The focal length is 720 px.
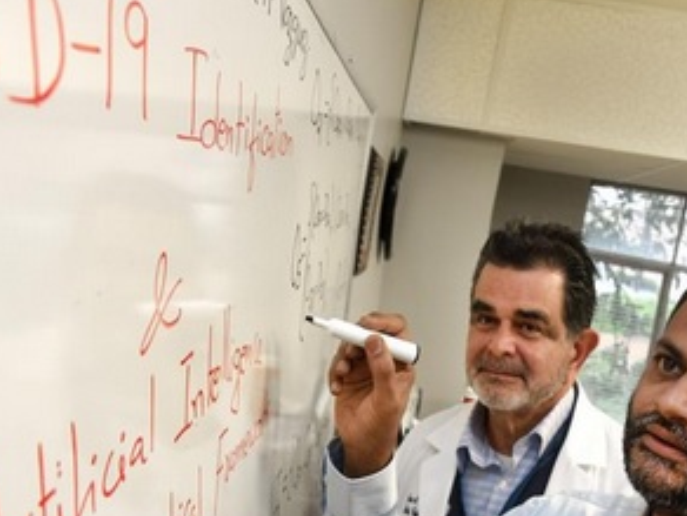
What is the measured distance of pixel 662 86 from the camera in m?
2.51

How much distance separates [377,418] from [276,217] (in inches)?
12.0

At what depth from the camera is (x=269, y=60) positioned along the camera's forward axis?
2.05ft

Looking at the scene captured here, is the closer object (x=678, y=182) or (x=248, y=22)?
(x=248, y=22)

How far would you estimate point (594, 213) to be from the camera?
3689 millimetres

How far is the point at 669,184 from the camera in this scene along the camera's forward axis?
11.2 ft

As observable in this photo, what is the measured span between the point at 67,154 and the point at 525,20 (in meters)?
2.36

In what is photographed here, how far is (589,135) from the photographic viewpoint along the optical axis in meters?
2.50

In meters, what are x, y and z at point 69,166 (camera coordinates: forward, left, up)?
(0.32, 0.13, 0.04)

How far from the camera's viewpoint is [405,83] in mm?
2351

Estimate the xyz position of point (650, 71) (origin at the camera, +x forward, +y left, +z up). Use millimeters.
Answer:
(2505, -927, 569)

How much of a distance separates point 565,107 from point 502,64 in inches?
9.4

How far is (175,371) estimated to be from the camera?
19.2 inches

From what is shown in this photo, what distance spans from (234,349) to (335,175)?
0.51 m

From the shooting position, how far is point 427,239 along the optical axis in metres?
2.66

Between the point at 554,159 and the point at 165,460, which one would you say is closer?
the point at 165,460

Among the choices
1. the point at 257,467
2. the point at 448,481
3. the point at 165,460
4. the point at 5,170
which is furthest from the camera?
the point at 448,481

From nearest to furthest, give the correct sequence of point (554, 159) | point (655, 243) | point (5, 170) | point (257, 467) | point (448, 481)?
1. point (5, 170)
2. point (257, 467)
3. point (448, 481)
4. point (554, 159)
5. point (655, 243)

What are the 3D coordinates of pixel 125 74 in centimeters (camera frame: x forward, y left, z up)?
(37, 12, 10)

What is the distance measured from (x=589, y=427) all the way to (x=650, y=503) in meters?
0.58

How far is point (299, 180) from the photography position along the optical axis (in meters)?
0.83

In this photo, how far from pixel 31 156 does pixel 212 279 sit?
255 millimetres

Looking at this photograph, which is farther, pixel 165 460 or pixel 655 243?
pixel 655 243
